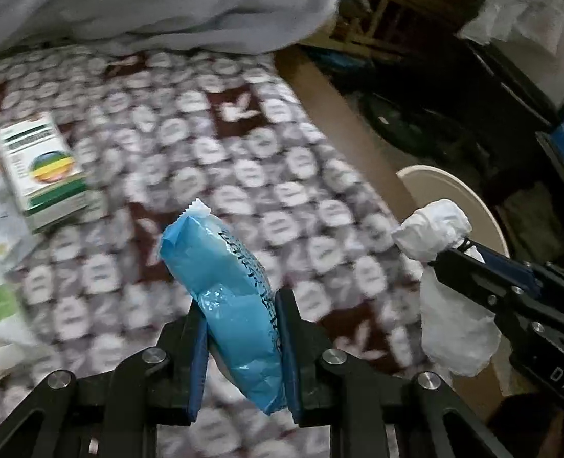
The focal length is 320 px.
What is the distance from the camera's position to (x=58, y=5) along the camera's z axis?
20.1cm

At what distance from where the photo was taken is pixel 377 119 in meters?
1.11

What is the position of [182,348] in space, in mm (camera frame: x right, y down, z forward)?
(-27, 34, 81)

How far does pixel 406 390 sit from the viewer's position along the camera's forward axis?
0.234 feet

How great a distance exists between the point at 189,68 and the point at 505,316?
0.32 meters

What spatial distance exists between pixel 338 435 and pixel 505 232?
1.14m

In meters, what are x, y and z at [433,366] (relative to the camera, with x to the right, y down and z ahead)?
(0.109, 0.095, 0.188)

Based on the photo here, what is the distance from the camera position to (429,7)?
2.863 ft

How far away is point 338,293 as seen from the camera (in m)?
0.20

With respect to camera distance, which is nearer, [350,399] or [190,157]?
[350,399]

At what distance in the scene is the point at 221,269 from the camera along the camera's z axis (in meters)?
0.10

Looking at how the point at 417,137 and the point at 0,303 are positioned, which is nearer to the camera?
the point at 0,303

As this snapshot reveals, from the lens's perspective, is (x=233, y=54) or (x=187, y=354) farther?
(x=233, y=54)

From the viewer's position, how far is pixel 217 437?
13.7cm

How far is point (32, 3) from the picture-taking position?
0.17 meters

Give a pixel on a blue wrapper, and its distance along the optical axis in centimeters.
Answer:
[234,292], 9.9 centimeters

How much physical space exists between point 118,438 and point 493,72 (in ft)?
3.99

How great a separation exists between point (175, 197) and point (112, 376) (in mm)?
168
